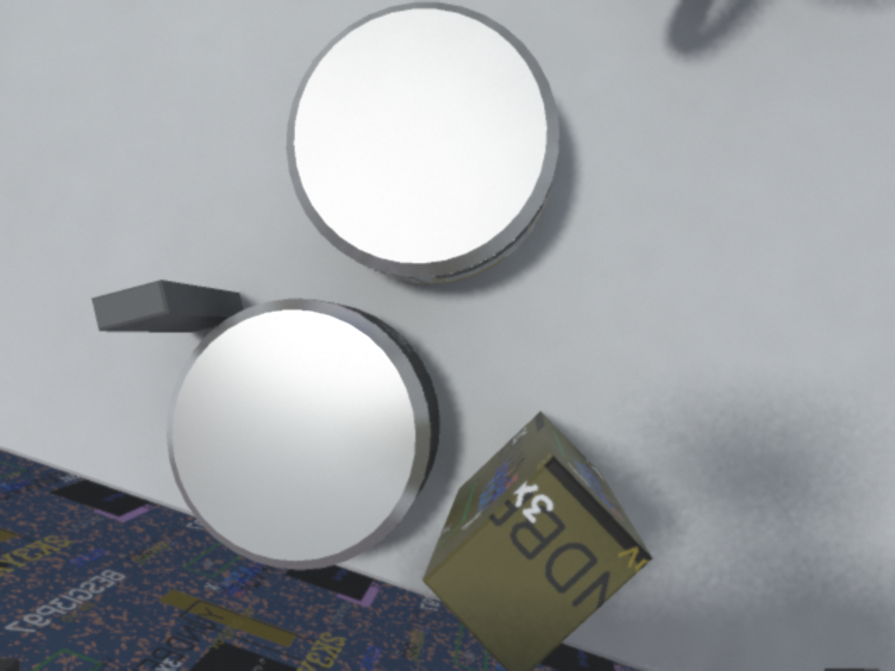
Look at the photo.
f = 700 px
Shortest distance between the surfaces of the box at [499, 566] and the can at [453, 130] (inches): 2.0 inches
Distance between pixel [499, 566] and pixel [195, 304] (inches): 4.9 inches
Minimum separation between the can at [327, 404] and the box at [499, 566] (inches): 0.4 inches
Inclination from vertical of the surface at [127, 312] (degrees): 89°
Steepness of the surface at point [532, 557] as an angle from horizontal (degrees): 0°
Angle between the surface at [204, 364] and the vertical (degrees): 89°
